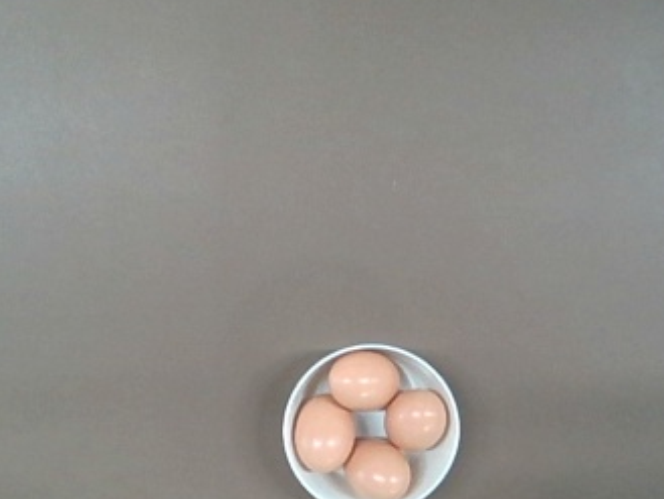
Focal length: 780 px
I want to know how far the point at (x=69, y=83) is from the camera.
around 55.0 cm
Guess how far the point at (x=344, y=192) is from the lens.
around 55.9 cm
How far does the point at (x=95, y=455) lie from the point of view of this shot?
around 56.4 cm
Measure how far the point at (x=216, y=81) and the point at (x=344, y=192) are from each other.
around 11.7 cm
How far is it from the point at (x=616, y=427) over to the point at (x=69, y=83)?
around 46.5 cm
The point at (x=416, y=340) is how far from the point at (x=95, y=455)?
around 25.2 cm
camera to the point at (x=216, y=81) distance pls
around 55.3 cm
